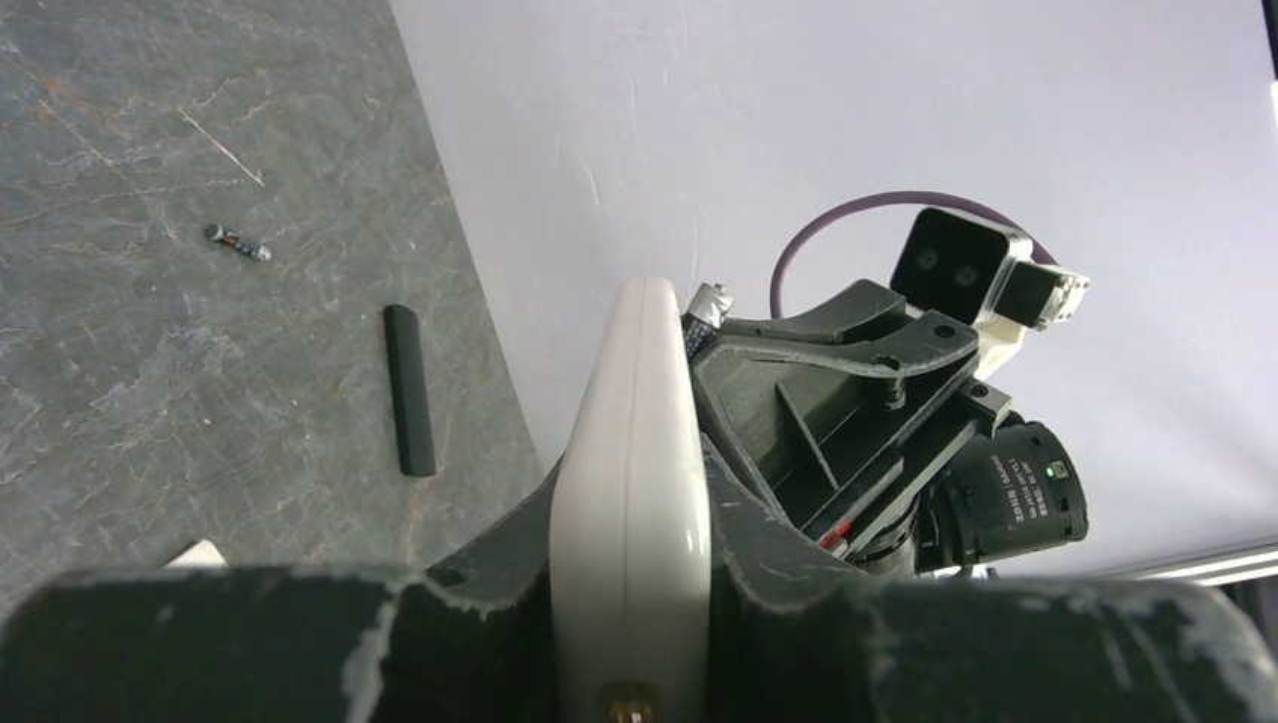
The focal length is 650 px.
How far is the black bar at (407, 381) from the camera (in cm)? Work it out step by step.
True span ≈ 15.1 cm
Edges: (399, 305), (418, 475)
Span in the image = √((418 - 399)² + (475 - 305)²) = 171 px
Depth = focal length · true span / span in the image = 650 · 15.1 / 171 = 57.4 cm
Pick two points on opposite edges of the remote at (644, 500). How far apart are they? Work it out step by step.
True span ≈ 1.9 cm
Edges: (553, 500), (709, 500)
Span in the image = 709 - 553 = 156 px
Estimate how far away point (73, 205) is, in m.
0.313
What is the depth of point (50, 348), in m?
0.286
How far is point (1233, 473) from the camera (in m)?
0.789
